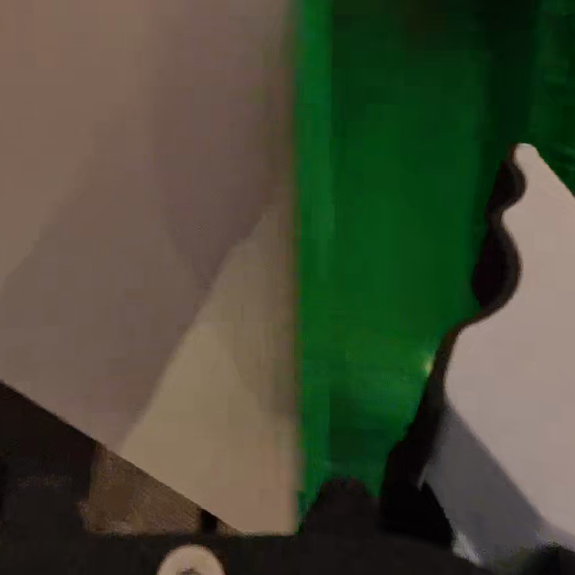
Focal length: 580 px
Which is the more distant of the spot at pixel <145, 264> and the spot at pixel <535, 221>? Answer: The spot at pixel <145, 264> sits farther back.
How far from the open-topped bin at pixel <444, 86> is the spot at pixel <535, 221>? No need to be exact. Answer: Roughly 196 millimeters.
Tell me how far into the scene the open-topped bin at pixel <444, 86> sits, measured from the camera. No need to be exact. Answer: Somewhere near 280 millimeters.
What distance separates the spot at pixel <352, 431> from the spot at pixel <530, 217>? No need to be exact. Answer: 220 millimeters
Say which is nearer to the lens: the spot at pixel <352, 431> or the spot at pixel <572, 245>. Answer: The closer one is the spot at pixel <572, 245>.
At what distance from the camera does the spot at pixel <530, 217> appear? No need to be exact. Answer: Approximately 107 millimeters.
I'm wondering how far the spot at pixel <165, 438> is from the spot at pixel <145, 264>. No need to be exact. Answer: Looks like 112 millimeters.
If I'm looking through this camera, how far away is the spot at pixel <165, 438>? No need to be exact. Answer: Somewhere near 371 millimeters.
